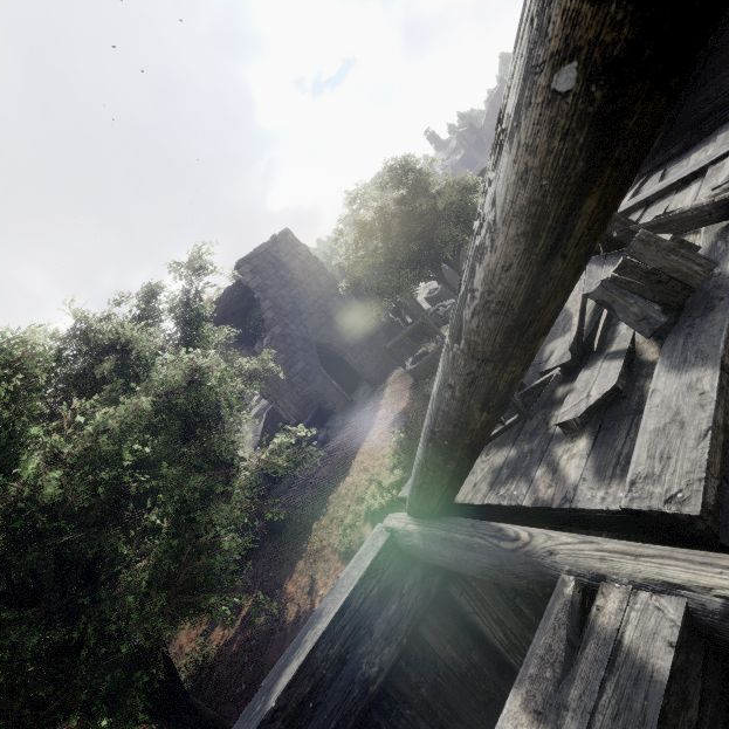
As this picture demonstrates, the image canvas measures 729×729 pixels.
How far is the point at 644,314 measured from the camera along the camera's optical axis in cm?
307

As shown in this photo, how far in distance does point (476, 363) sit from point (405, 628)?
10.2 ft

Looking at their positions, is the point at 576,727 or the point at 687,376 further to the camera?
the point at 687,376

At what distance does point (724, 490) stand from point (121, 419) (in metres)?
5.40

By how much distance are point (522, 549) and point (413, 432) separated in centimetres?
746

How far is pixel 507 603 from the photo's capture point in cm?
435

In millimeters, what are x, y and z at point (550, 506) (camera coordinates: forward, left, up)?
(2723, -1353, -1030)

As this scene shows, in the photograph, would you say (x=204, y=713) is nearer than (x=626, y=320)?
No

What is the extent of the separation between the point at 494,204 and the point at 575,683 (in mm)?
2076

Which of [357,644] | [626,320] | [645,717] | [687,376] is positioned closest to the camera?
[645,717]

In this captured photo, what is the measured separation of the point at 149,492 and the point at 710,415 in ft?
24.4

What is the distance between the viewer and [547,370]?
403 centimetres

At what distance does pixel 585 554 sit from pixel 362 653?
2.32 metres

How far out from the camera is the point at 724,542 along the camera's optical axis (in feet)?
6.40

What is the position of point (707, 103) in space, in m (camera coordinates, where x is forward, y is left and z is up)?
(7.14, -6.54, 4.97)

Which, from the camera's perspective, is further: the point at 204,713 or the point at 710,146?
the point at 710,146

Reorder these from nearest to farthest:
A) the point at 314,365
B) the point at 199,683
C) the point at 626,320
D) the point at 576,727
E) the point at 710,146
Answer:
the point at 576,727 < the point at 626,320 < the point at 710,146 < the point at 199,683 < the point at 314,365

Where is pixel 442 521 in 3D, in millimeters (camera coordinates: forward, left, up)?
(3198, -671, -1339)

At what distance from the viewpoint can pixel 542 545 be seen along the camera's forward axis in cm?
232

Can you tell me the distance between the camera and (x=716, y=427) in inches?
86.5

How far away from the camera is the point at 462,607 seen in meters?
3.97

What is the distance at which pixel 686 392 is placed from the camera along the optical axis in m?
2.48

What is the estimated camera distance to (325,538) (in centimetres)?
938
